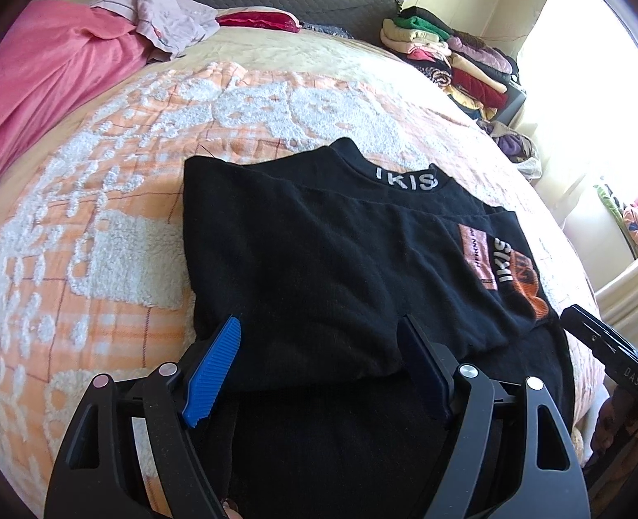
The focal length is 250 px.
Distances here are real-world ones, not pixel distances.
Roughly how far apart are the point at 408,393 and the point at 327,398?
0.050 meters

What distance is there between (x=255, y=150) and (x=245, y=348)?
18.8 cm

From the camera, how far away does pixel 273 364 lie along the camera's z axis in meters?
0.106

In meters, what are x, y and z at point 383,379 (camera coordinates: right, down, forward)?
(0.037, 0.069, 0.132)

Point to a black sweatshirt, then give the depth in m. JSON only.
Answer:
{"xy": [317, 261], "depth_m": 0.147}

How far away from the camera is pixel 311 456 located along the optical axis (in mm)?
98

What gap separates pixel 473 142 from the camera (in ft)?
1.620

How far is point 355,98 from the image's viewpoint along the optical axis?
0.395 metres

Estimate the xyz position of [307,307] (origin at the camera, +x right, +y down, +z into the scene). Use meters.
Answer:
(-0.006, 0.025, 0.129)

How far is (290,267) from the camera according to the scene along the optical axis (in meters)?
0.141

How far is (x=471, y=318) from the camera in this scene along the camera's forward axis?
0.158m

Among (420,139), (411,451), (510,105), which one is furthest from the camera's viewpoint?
(510,105)

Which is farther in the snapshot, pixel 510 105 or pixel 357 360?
pixel 510 105

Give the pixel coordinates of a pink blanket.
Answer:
(57, 75)

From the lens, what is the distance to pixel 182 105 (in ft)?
0.847

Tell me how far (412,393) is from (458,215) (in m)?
0.200

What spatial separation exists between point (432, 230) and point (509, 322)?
0.106m

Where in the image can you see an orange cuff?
(532, 298)

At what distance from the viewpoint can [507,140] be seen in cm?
109.3

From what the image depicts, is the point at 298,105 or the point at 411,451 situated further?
the point at 298,105
